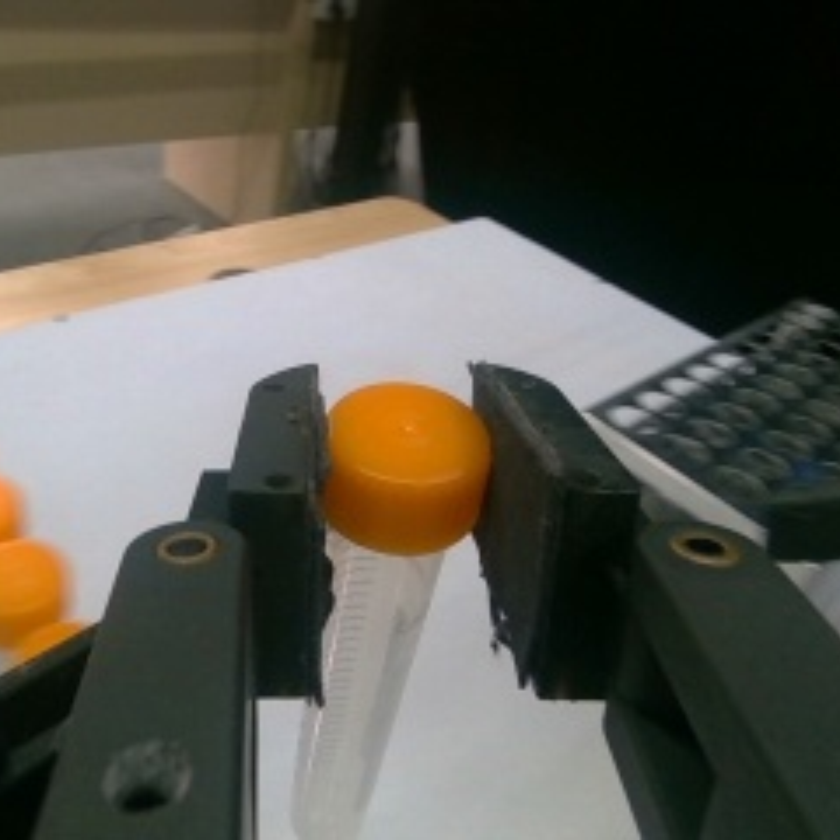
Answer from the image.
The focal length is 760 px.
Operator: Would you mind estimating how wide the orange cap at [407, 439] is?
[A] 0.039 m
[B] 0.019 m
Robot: B
